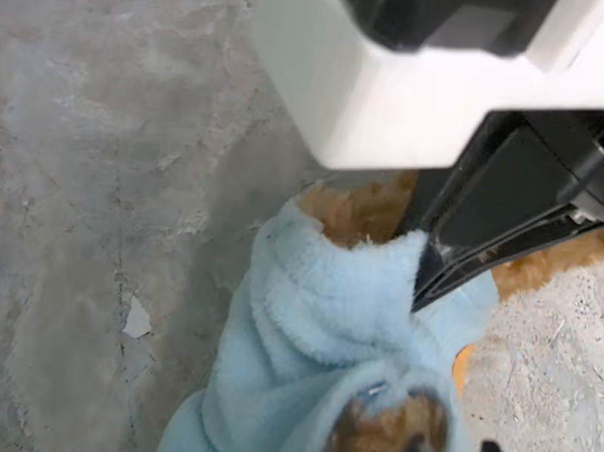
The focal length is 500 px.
What distance is pixel (510, 10) from the camera at (cm)?
=> roughly 6.1 cm
need distance pixel (375, 423) to pixel (510, 10)
Use cm.
=> roughly 9.2 cm
Distance from camera: which is greater, pixel (367, 296) or pixel (93, 108)?
=> pixel (93, 108)
what depth is pixel (370, 423) at
Use cm.
=> roughly 12.1 cm
Which is the far one, pixel (436, 19) or pixel (383, 285)?
=> pixel (383, 285)
i need the depth for pixel (375, 423)
Use cm.
=> roughly 12.1 cm
How far apart are pixel (370, 423) and pixel (367, 296) in real space, point to point (cm)?
=> roughly 3.0 cm
